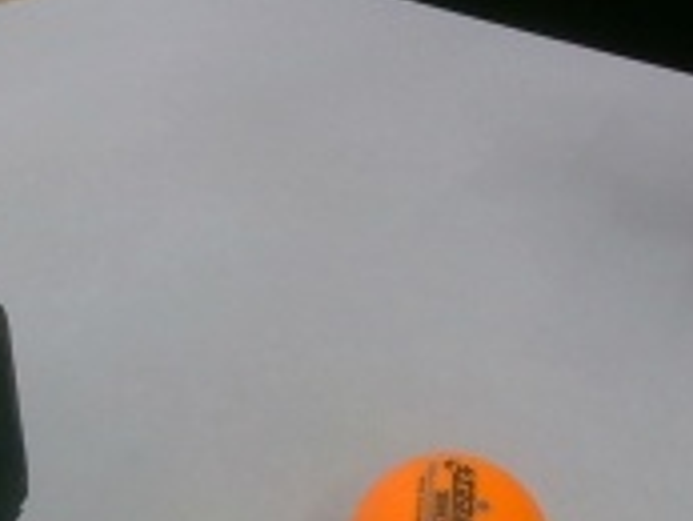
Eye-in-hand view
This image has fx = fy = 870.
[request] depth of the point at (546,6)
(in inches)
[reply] 37.0in
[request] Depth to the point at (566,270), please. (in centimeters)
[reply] 30.5cm
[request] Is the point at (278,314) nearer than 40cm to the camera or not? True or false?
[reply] true
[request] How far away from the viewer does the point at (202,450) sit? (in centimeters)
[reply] 21.4cm
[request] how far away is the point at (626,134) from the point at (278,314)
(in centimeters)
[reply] 23.0cm
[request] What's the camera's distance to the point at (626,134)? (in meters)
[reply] 0.418m
